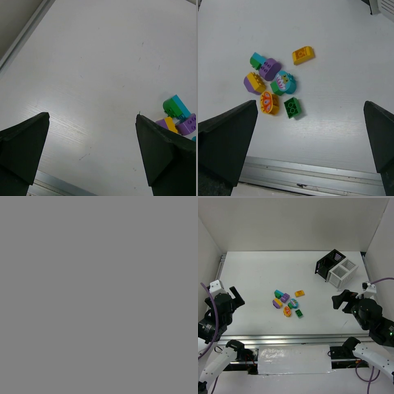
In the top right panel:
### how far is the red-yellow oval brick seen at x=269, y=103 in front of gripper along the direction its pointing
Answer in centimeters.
I'd say 19.1 centimeters.

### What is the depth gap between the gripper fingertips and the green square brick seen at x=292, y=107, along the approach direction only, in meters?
0.174 meters in the pointing direction.

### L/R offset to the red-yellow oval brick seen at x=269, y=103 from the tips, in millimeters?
Estimate: 121 millimeters left.

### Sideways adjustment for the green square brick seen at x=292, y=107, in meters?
Estimate: 0.059 meters left.

